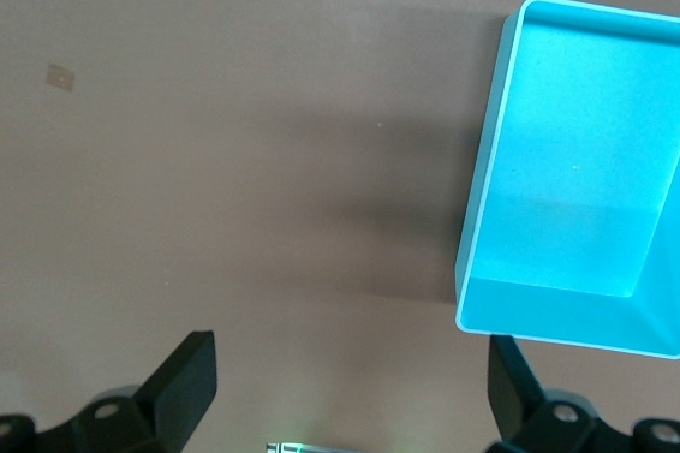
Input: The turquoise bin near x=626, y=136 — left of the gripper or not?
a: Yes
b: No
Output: b: No
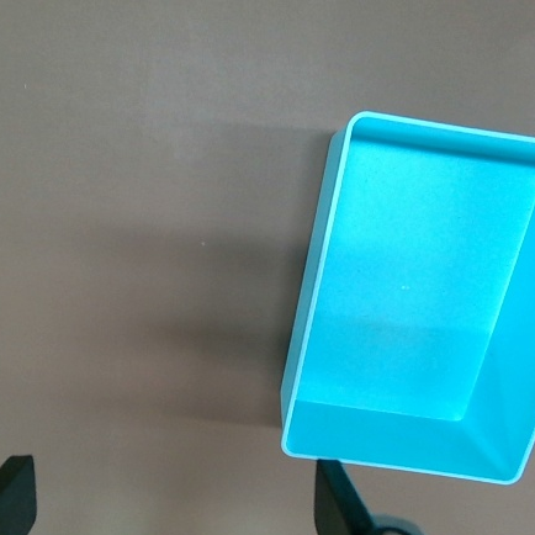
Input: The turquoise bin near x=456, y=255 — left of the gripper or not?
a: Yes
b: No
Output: b: No
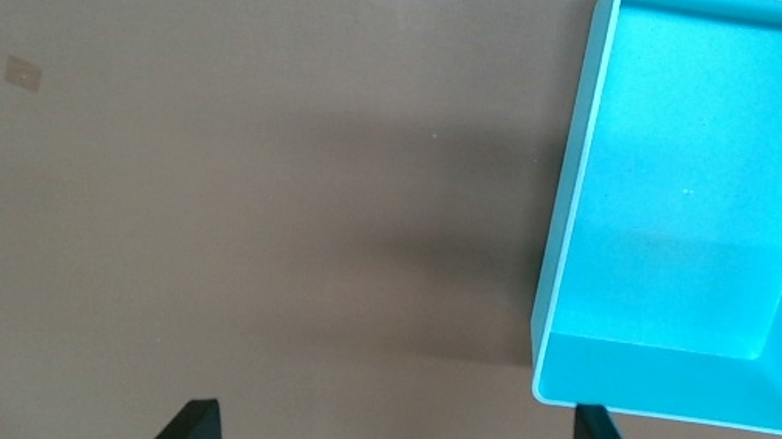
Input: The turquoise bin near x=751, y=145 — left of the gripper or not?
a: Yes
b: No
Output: b: No
